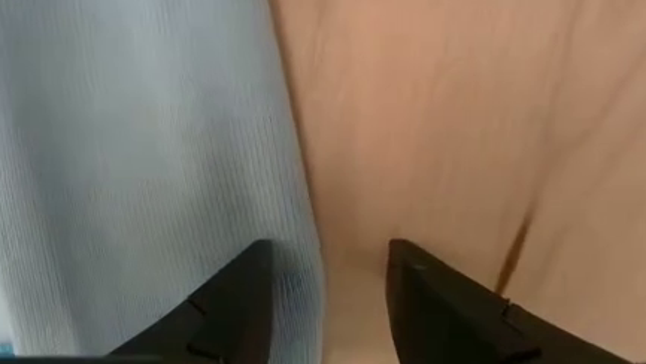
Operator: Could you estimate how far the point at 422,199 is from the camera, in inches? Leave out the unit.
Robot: 4.2
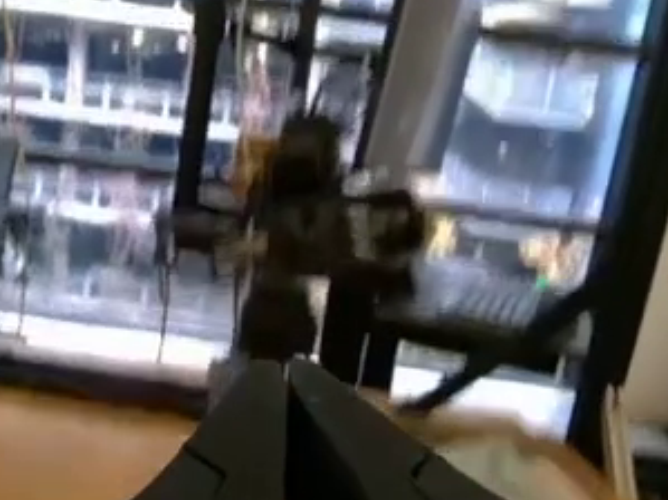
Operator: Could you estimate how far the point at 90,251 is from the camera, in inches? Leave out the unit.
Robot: 127.7
